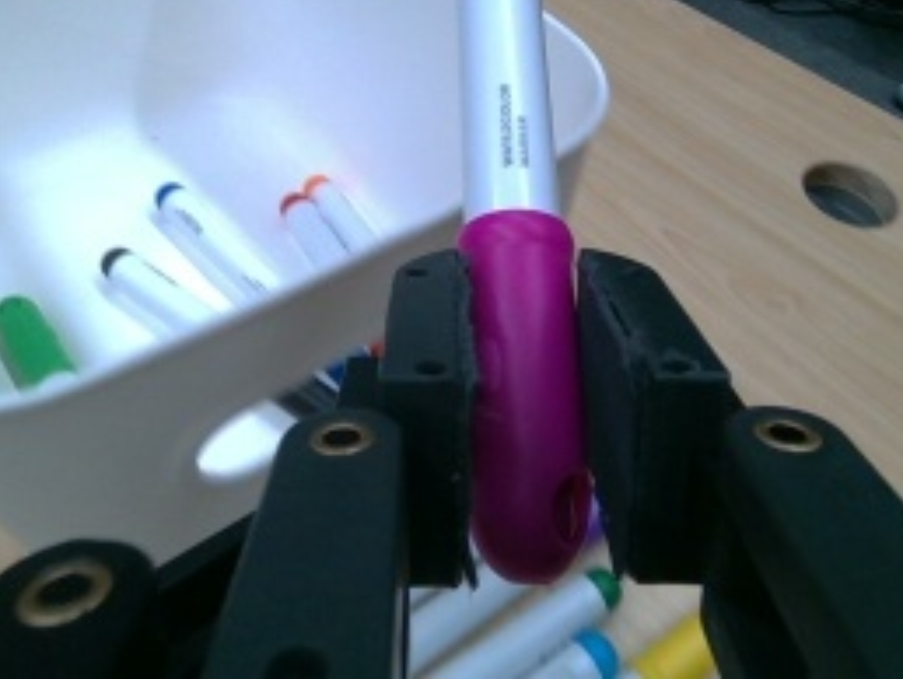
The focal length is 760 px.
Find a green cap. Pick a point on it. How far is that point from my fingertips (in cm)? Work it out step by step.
Where the fingertips would meet: at (517, 303), depth ≈ 11.2 cm
Green cap: at (29, 344), depth ≈ 27.7 cm
Ahead = object depth − fingertip depth = 27.7 − 11.2 = 16.5 cm
Right of the fingertips ≈ -16.5 cm
Down from the fingertips ≈ 2.5 cm
Total distance = √(ahead² + right² + down²) = √(16.5² + (-16.5)² + 2.5²) = 23.5 cm
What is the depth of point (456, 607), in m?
0.23
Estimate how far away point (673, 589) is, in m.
0.26
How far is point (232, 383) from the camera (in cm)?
14.9
